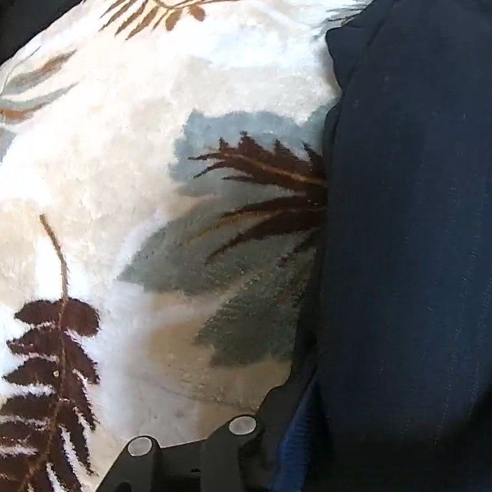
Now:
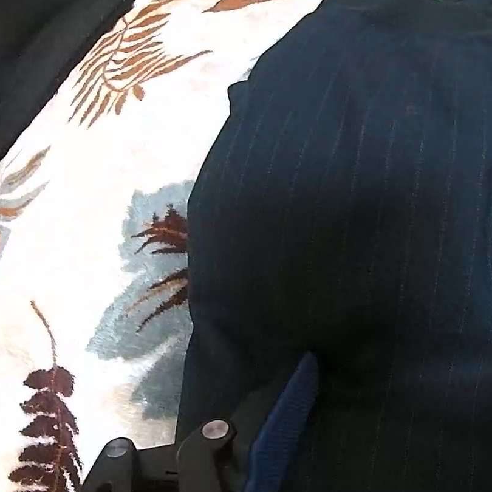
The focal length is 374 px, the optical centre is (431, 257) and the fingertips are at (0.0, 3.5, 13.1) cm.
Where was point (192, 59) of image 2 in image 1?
out of view
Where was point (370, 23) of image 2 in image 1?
[473, 12]
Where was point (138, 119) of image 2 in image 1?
[194, 39]
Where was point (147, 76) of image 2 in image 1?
out of view
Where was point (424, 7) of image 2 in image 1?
out of view
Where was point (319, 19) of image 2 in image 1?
out of view
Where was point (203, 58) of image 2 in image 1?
out of view
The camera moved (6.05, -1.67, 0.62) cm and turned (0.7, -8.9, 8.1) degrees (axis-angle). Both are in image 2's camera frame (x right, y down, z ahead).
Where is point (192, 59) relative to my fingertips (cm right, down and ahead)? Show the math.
Match in image 1: out of view, so can't triangulate
Depth by eye ~ 18.8 cm
Right of the camera ~ -16.2 cm
Down from the camera ~ -13.5 cm
Offset = (right, down, depth) - fingertips = (-16.2, -13.5, 18.8) - (0.0, 3.5, 13.1) = (-16.2, -17.0, 5.7) cm
Is that point where the fingertips would close? no
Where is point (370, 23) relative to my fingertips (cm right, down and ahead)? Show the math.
Match in image 1: (473, 12)
Lens distortion: too large to triangulate
Depth by eye ~ 13.9 cm
Right of the camera ~ -2.7 cm
Down from the camera ~ -10.2 cm
Offset = (right, down, depth) - fingertips = (-2.7, -10.2, 13.9) - (0.0, 3.5, 13.1) = (-2.7, -13.7, 0.8) cm
Is that point where the fingertips would close? no
